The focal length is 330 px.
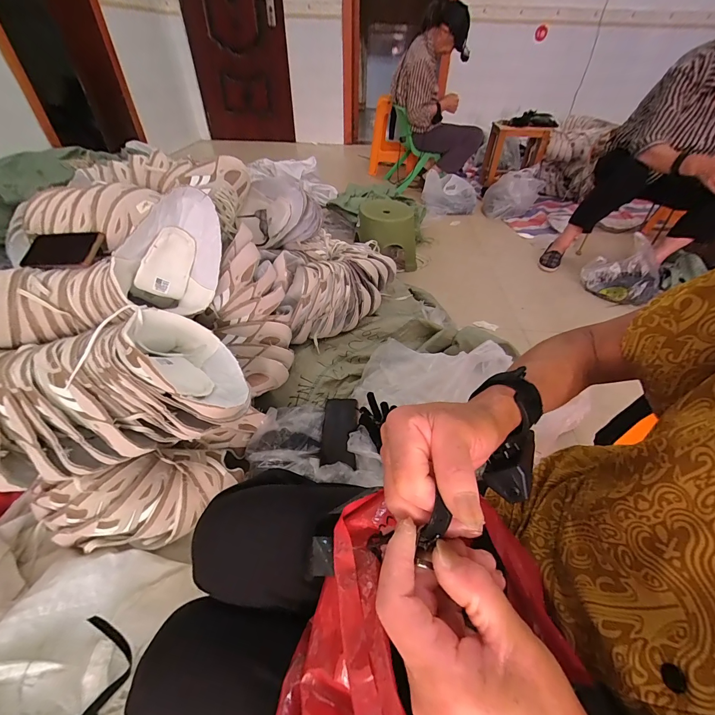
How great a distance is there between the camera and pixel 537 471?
14.36 inches

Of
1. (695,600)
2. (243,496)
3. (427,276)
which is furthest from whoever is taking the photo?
(427,276)

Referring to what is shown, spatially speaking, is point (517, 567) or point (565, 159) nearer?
point (517, 567)

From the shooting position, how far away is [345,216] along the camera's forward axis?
170.8 centimetres

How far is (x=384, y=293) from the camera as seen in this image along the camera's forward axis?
1027 mm

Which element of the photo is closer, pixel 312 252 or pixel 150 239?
pixel 150 239

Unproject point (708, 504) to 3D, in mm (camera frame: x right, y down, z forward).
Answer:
(198, 83, 187)

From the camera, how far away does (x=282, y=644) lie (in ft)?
0.885

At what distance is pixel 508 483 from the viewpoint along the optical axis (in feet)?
0.859

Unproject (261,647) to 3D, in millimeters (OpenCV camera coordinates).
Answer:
(-76, 229, 263)

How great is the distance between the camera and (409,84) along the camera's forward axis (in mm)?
1846

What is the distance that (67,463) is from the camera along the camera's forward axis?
1.720 ft

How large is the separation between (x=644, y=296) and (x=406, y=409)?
5.117 feet

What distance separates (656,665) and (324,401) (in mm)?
649

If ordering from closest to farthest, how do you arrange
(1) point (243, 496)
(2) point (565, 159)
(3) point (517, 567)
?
(3) point (517, 567), (1) point (243, 496), (2) point (565, 159)

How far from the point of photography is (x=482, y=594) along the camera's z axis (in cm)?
15.1

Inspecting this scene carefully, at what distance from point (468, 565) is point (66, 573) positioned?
71.8 cm

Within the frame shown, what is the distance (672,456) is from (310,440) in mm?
616

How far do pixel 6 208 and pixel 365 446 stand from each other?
5.740ft

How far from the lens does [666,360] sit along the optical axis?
0.258 metres

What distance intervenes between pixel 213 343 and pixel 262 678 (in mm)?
478

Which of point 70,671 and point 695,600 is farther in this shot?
point 70,671

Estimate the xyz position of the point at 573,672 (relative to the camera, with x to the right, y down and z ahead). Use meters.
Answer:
(0.147, 0.214, 0.226)
